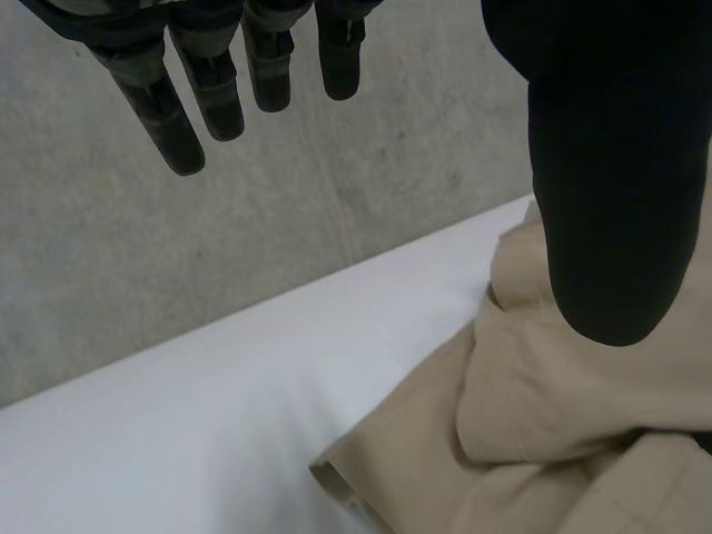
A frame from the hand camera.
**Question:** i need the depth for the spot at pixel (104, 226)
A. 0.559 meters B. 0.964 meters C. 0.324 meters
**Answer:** A.

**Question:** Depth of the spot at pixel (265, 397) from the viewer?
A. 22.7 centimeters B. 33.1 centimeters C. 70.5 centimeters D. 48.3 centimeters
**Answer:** D.

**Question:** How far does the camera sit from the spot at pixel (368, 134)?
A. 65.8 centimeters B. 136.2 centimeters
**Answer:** A.

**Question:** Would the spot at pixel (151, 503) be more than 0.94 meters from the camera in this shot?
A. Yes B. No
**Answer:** B.

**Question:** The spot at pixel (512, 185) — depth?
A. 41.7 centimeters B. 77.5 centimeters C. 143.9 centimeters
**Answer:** B.

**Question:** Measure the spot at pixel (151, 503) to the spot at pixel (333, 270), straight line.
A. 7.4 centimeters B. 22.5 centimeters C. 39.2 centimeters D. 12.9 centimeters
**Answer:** C.

